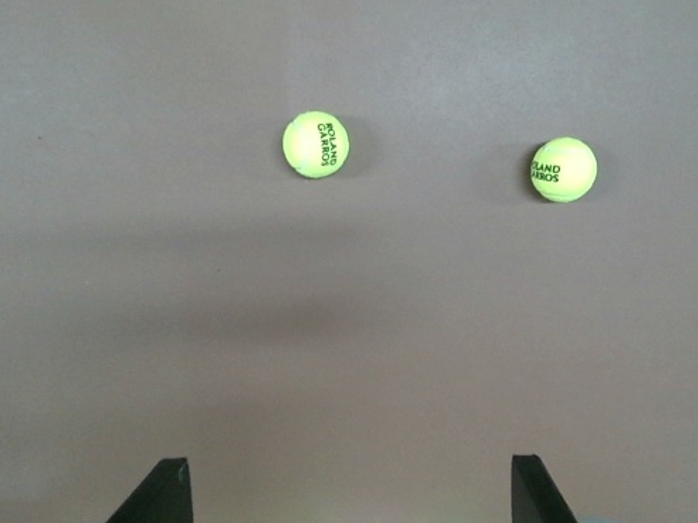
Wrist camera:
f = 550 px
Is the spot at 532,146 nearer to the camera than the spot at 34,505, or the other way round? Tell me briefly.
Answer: the spot at 532,146
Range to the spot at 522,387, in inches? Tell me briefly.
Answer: Around 26.0 in.
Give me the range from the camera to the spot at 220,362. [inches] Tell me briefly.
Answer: Its depth is about 26.8 in.
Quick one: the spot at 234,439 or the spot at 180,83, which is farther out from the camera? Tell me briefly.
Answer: The spot at 234,439 is farther.
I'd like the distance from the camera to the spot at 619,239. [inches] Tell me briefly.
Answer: It's roughly 24.0 in from the lens.
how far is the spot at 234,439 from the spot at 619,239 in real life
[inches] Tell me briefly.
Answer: The distance is about 21.0 in.
